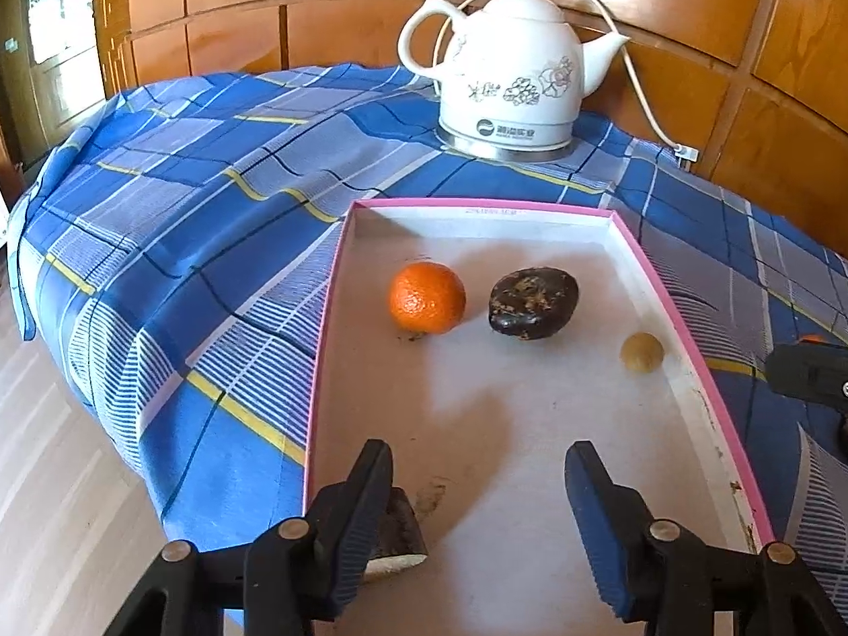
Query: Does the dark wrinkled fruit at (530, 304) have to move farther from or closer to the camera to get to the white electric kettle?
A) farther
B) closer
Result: A
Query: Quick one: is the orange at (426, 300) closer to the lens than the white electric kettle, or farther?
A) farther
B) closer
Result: B
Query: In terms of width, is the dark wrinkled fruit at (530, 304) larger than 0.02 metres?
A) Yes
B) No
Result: A
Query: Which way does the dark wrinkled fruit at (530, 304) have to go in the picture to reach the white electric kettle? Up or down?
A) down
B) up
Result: B
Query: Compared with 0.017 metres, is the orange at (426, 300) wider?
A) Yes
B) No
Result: A
